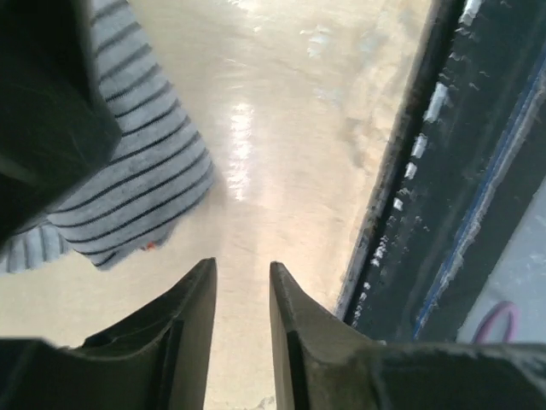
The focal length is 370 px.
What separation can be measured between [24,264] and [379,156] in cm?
17.2

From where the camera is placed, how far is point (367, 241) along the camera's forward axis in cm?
22.1

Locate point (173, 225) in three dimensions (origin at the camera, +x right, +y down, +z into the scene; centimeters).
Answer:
(-4.3, 0.9, 15.6)

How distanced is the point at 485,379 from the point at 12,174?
0.09 m

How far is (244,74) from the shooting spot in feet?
0.48

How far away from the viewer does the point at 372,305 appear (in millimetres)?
250

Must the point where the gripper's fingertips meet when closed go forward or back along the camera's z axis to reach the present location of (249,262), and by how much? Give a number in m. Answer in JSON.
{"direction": "forward", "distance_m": 0.049}

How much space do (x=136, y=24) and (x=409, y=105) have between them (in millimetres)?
132

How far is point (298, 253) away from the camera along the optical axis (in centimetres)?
20.6

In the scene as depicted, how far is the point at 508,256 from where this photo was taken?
0.899 feet

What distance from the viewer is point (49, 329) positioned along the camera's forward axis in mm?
170

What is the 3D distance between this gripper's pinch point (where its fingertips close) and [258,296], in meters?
0.07

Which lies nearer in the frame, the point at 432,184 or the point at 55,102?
the point at 55,102

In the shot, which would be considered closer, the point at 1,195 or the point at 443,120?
the point at 1,195

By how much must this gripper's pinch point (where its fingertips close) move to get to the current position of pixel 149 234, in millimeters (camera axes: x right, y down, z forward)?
(-38, -13, 2)

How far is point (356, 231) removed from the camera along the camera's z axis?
0.21m

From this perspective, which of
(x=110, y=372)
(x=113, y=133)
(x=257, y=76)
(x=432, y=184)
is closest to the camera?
(x=110, y=372)

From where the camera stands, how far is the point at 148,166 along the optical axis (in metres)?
0.14

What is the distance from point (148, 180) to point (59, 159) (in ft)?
0.18

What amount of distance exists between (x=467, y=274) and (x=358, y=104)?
16.5cm

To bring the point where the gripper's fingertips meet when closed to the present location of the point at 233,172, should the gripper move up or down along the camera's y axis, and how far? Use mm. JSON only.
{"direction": "up", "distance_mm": 40}

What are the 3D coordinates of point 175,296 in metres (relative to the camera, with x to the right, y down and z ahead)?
(-0.027, 0.025, 0.100)

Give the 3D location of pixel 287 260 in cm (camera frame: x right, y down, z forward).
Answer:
(0.8, 3.1, 20.6)

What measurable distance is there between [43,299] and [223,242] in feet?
0.28

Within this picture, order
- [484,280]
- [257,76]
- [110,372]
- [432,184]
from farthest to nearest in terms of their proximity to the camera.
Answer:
[484,280] → [432,184] → [257,76] → [110,372]

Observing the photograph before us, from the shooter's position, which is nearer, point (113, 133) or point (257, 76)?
point (113, 133)

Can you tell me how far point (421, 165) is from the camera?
20.3 cm
